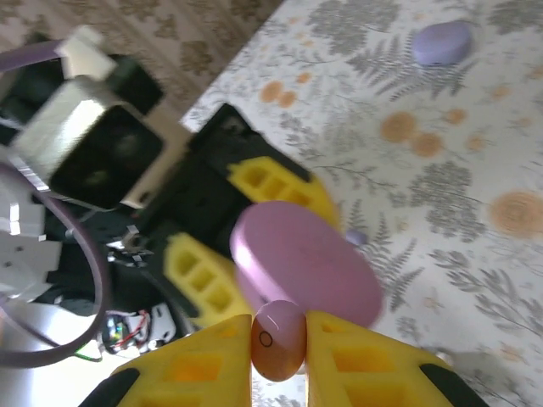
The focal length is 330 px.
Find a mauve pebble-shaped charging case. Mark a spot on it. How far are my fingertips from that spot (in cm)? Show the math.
Where the fingertips would meet: pixel (278, 329), depth ≈ 9.3 cm
Mauve pebble-shaped charging case: pixel (442, 44), depth ≈ 34.6 cm
Ahead = object depth - fingertip depth = 34.6 - 9.3 = 25.3 cm
Right of the fingertips ≈ 17.7 cm
Down from the fingertips ≈ -20.3 cm
Distance = √(ahead² + right² + down²) = √(25.3² + 17.7² + (-20.3)²) = 37.0 cm
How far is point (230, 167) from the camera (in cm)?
16.0
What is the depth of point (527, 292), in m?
0.252
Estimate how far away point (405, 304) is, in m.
0.294
